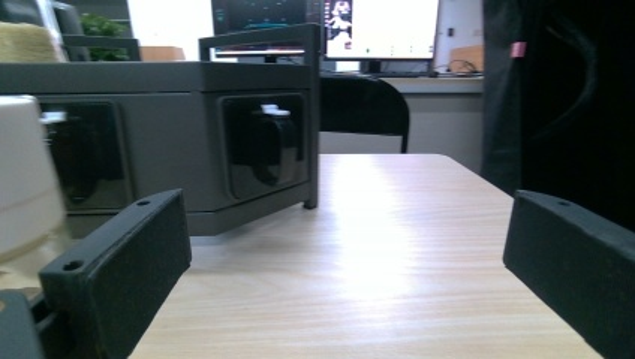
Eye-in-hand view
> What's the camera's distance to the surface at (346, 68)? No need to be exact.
approx. 190 cm
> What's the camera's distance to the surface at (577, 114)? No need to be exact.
approx. 115 cm
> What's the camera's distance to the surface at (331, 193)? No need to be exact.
approx. 45 cm
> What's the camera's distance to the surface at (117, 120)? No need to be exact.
approx. 24 cm
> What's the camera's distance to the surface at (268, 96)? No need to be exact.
approx. 29 cm
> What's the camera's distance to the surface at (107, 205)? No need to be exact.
approx. 26 cm
